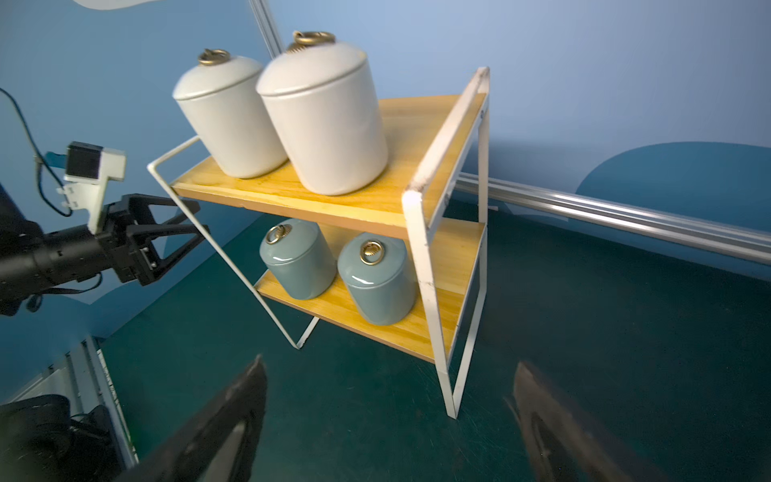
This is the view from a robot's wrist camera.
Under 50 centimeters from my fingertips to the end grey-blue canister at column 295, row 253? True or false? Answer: true
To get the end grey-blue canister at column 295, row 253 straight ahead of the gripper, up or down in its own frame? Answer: down
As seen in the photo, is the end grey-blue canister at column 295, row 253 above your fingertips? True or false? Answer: true
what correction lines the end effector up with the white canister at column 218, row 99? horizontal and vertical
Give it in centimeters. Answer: left 13.1 centimeters / up 7.7 centimeters
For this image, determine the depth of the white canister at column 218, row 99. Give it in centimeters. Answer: 20.9 centimeters
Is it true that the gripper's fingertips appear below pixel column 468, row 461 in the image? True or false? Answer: false
